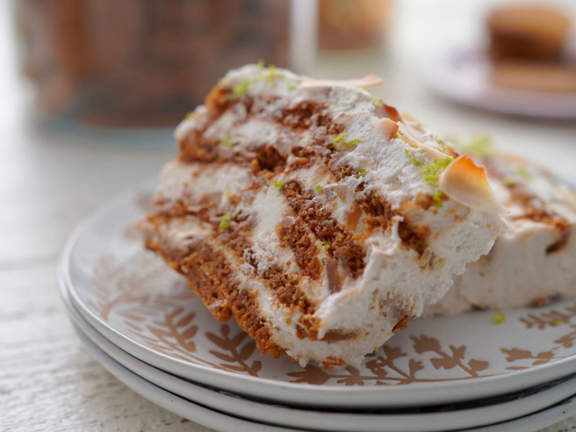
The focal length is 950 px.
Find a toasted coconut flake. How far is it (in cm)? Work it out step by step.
Location: (339, 82)
Edge pixels: (300, 84), (383, 80)
Size in pixels = sqrt((383 - 300)^2 + (84 - 80)^2) = 83 px
Real size ≈ 2.4 cm
Depth = focal length * real size / size in pixels = 950 * 2.4 / 83 = 27.5 cm
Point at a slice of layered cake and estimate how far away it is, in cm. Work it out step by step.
Location: (317, 215)
Edge pixels: (161, 174), (483, 252)
Size in pixels = sqrt((483 - 161)^2 + (252 - 174)^2) = 331 px
Real size ≈ 8.9 cm
Depth = focal length * real size / size in pixels = 950 * 8.9 / 331 = 25.5 cm
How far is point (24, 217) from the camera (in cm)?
38.6
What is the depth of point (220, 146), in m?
0.295
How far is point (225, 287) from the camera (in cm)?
26.4
